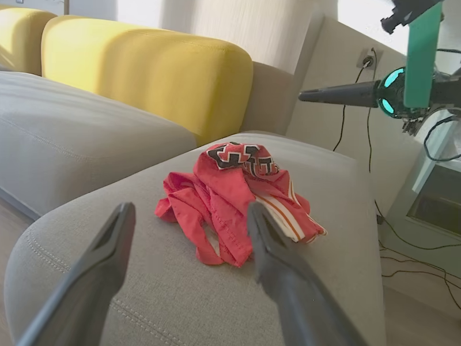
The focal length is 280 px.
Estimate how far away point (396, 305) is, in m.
0.942
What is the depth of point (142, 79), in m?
1.214
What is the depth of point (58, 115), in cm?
87.8
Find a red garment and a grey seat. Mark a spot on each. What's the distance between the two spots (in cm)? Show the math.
Red garment: at (237, 177), depth ~ 40.6 cm
Grey seat: at (193, 334), depth ~ 31.5 cm
Gap across the image ~ 18.6 cm
Depth gap = 40.6 - 31.5 = 9.1 cm
Total distance = sqrt(gap across the image**2 + depth gap**2) = sqrt(18.6**2 + 9.1**2) = 20.7 cm
